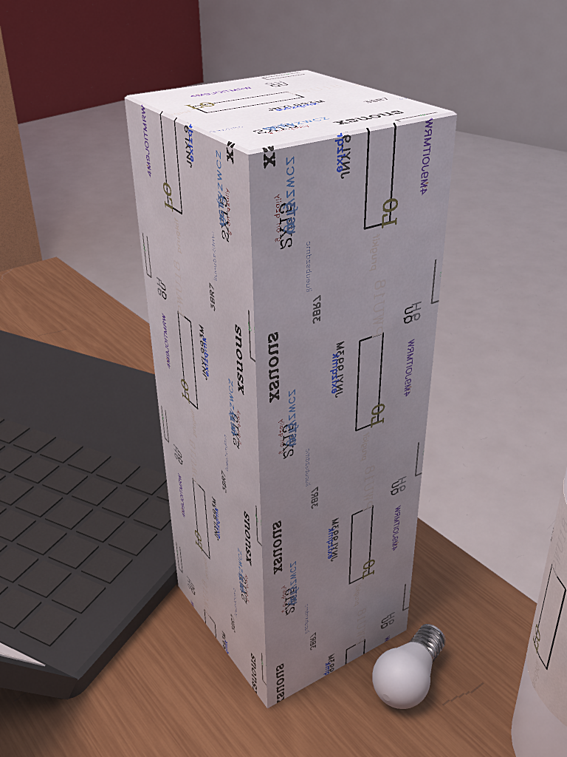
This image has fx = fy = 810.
[request] Camera distance of the spot at pixel [46, 484]? A rough figure will do. Say it as you would aloud.
[reply] Forty-one centimetres
[request] Next: the spot at pixel [442, 326] or the bulb at [408, 668], which is closer to the camera?
[reply] The bulb at [408, 668]
[request] What is the distance between the camera and the box at [292, 354]? A rough figure will do. Say it as you would aloud.
[reply] Twenty-four centimetres
[request] between the spot at pixel [274, 468] and the spot at pixel [303, 218] which is further from camera
[reply] The spot at pixel [274, 468]
[request] Tell me if the spot at pixel [29, 385] is beyond 100 centimetres from the camera. Yes or no?
[reply] No
[request] Distance from the box at [292, 354] to the spot at pixel [442, 326]? A rough figure will do. Say it as you would aloud.
[reply] One hundred eighty-three centimetres
[request] The spot at pixel [359, 438] is less than 17 centimetres from camera, true? Yes or no?
[reply] No
[request] Where along the depth axis is the spot at pixel [350, 202], counting from the camera? A rough figure will do. Say it as you would aloud.
[reply] Twenty-two centimetres
